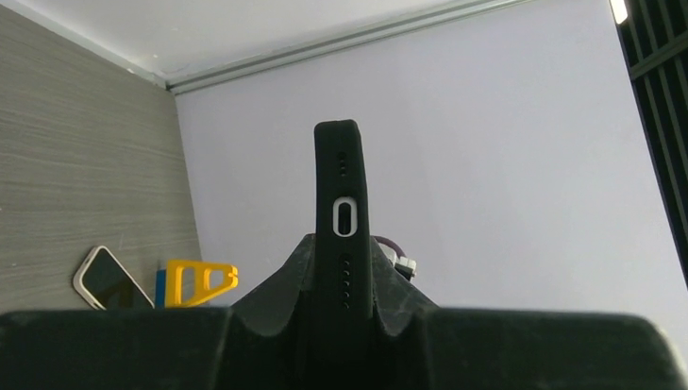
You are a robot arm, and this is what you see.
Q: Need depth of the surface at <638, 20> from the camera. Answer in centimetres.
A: ~244.9cm
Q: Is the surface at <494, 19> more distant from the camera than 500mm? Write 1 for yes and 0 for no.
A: 1
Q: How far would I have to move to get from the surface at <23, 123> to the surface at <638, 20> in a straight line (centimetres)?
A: ~308.9cm
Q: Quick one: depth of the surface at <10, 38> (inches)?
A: ~20.3in
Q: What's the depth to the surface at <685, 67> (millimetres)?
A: ~2167mm
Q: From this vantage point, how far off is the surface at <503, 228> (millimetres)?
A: ~815mm
